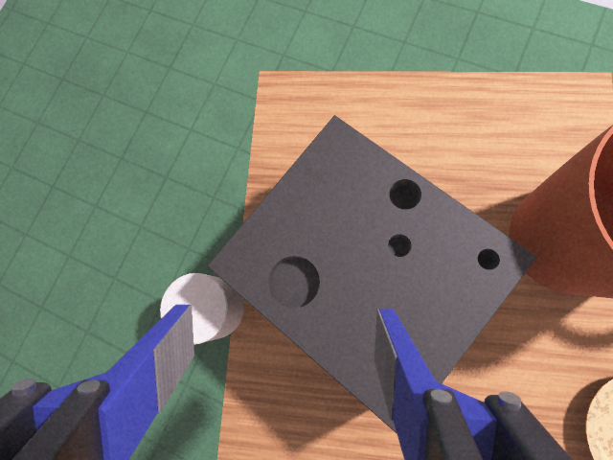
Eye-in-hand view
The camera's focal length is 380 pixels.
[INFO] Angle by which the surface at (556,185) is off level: 86 degrees
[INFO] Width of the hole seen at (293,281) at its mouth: 2.7cm
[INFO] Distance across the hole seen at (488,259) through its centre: 1.1cm
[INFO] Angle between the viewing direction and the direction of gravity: 13 degrees
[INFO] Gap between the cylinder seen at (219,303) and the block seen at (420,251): 0.9cm
